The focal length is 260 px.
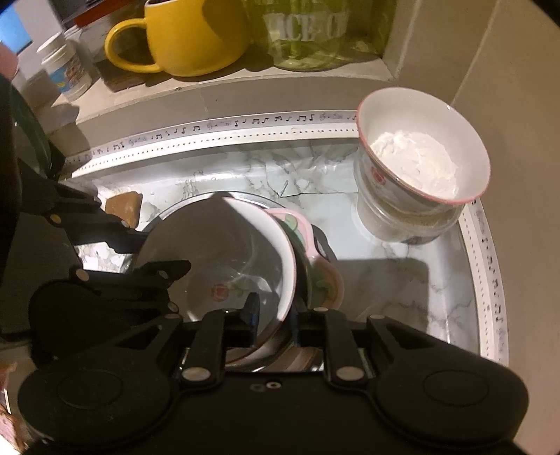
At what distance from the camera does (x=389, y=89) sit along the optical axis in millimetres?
174

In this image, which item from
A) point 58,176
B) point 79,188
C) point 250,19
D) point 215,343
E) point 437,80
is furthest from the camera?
point 79,188

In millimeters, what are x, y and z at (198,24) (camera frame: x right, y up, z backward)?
(-57, 159, -139)

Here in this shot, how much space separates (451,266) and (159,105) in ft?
1.09

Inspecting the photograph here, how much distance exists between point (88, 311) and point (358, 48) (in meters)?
0.30

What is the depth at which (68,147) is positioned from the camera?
0.743 ft

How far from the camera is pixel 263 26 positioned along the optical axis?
15.5 cm

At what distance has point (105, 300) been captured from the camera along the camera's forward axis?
0.10 metres

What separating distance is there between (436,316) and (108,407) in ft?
0.93

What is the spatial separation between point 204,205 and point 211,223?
0.01m

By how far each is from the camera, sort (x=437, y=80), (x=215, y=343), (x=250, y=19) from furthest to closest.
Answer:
(x=437, y=80)
(x=250, y=19)
(x=215, y=343)

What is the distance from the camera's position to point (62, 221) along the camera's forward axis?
10.3cm

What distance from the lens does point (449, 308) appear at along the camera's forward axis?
22.5 cm

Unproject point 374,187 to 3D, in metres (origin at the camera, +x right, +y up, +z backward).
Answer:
(0.075, 0.038, -0.185)

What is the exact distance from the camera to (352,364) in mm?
60

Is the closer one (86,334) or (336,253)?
(86,334)

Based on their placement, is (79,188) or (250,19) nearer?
(250,19)

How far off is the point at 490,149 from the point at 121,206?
39.9cm

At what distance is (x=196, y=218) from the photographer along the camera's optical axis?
172 mm

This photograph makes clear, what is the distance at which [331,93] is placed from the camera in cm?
21.1

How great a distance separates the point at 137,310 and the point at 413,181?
8.62 inches

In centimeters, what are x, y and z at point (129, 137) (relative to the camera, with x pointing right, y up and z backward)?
(-15.9, 11.0, -23.9)

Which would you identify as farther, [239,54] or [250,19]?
[239,54]
